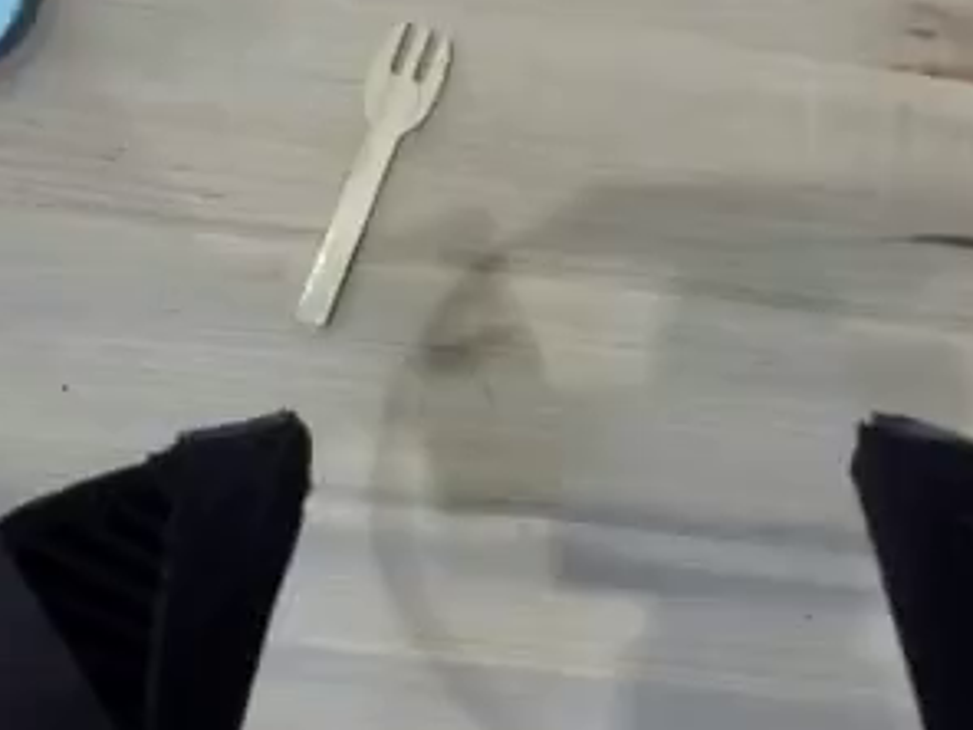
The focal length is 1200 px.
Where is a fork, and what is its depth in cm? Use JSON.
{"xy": [412, 64], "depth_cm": 42.5}
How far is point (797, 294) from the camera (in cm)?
44.3
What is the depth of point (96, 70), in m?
0.42
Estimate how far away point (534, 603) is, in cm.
44.7
